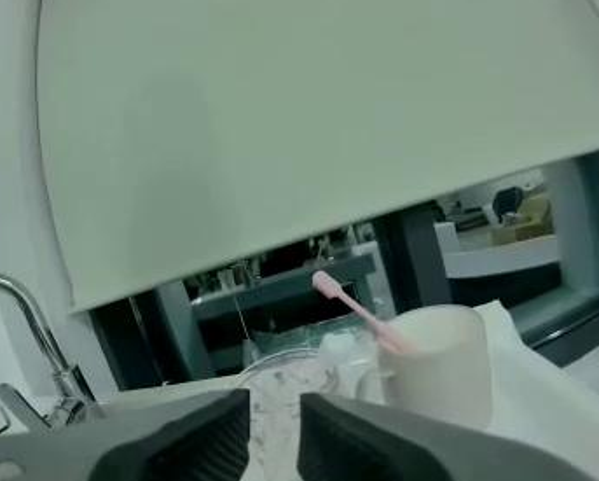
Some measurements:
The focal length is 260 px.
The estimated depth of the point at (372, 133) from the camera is 45.2 centimetres.
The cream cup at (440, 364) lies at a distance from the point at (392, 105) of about 43.5 centimetres.
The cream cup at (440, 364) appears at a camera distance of 17.0 centimetres.
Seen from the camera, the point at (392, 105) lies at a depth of 44.9 centimetres.
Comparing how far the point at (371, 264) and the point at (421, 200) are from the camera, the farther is the point at (371, 264).
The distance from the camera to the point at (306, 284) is 106.3 centimetres.
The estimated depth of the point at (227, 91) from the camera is 46.5 centimetres.
